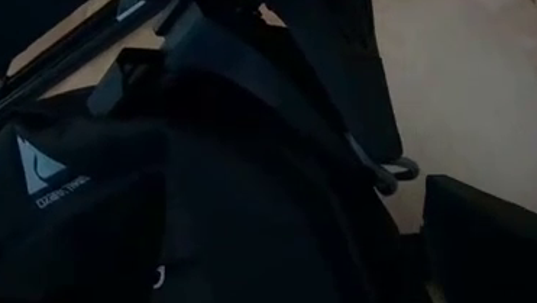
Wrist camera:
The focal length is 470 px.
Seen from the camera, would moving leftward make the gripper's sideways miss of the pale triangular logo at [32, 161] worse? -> no
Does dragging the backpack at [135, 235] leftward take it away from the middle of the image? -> yes
